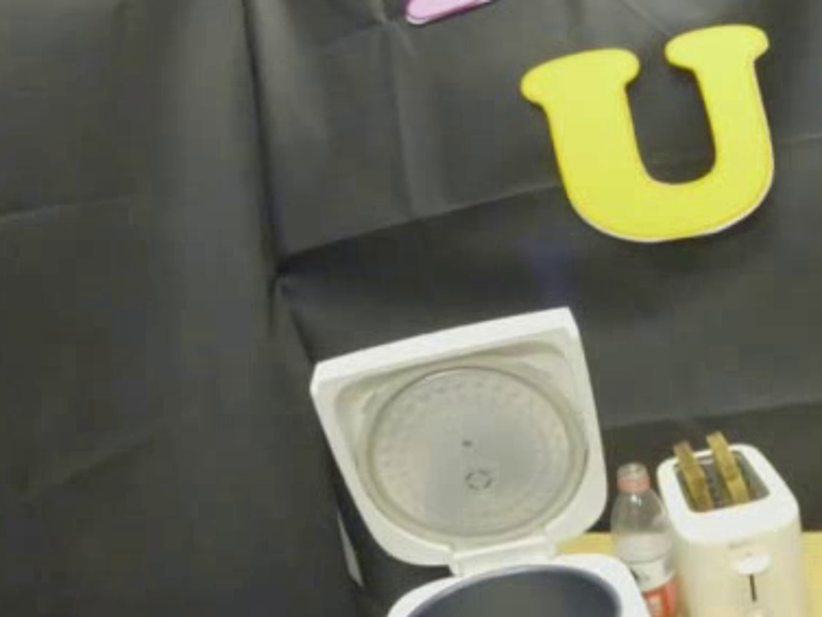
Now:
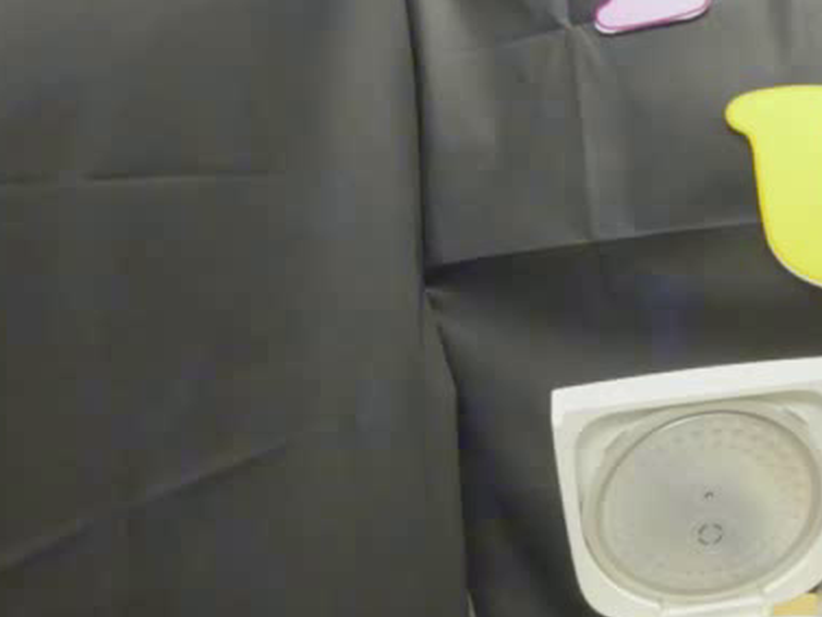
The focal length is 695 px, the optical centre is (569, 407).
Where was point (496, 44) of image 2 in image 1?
[322, 45]
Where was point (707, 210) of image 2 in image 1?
[517, 177]
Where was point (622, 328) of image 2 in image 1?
[450, 295]
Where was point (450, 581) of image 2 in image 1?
[330, 546]
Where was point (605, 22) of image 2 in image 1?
[414, 14]
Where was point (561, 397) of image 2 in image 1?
[324, 367]
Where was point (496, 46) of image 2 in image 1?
[322, 47]
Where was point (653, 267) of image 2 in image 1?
[472, 235]
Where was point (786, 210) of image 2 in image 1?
[583, 170]
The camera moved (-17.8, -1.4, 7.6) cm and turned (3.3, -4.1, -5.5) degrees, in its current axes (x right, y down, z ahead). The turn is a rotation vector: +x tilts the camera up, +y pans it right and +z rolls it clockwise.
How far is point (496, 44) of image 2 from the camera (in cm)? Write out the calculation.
Match in image 1: (322, 45)
Lens distortion: too large to triangulate
Depth by eye: about 105.9 cm
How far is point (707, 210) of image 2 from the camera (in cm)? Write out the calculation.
Match in image 1: (517, 177)
Lens distortion: too large to triangulate
Depth by eye: about 96.3 cm
